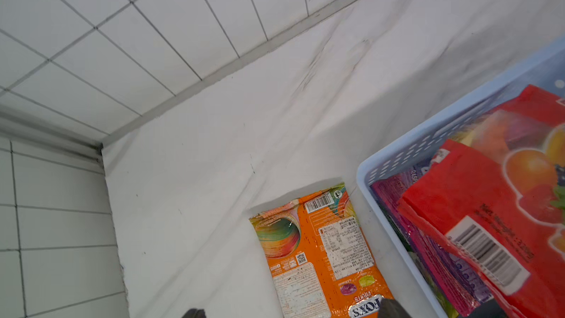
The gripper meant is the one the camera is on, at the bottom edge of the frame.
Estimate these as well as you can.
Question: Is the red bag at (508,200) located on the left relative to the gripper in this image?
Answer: nope

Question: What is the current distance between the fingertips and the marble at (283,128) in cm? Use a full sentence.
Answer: The straight-line distance between the gripper tips and the marble at (283,128) is 28.7 cm.

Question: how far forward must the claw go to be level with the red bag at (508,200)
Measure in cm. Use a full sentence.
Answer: The approach depth from the fingertips to the red bag at (508,200) is about 8.6 cm.

